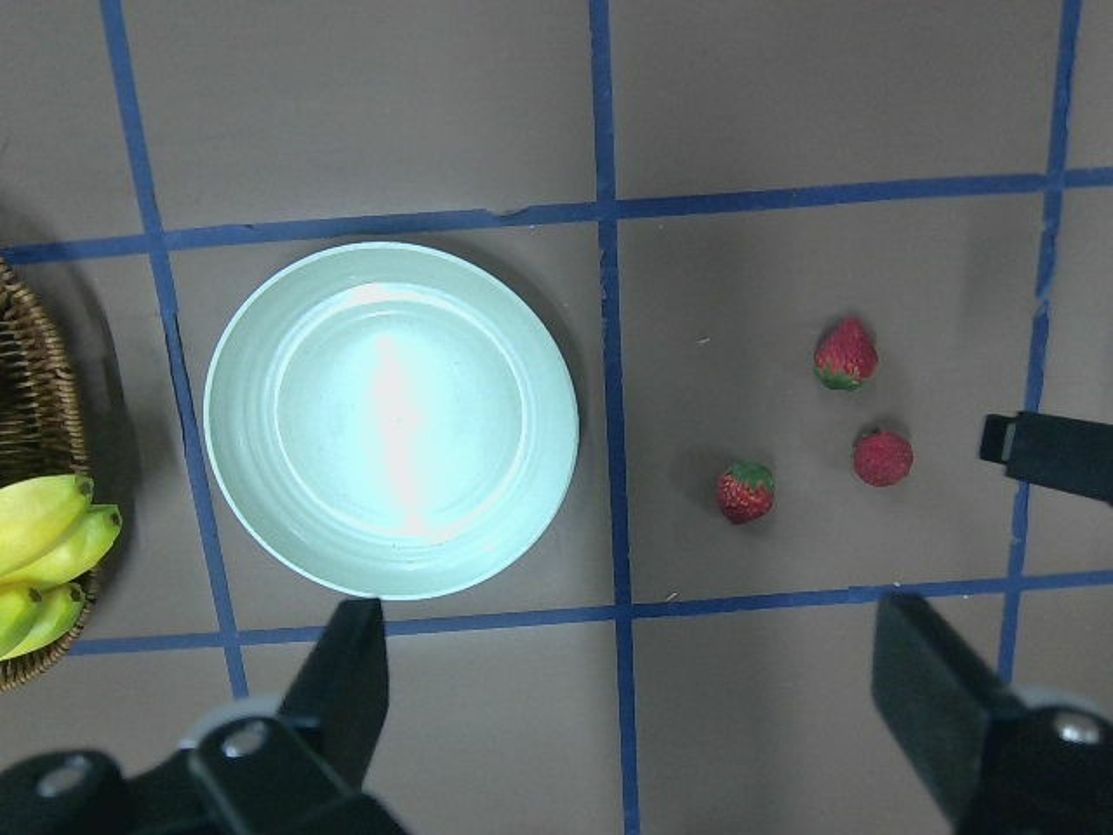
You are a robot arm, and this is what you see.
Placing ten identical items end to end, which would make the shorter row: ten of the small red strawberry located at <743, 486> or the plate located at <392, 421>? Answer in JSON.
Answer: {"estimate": "the small red strawberry"}
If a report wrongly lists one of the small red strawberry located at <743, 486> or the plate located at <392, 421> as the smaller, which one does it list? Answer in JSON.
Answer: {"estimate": "the plate"}
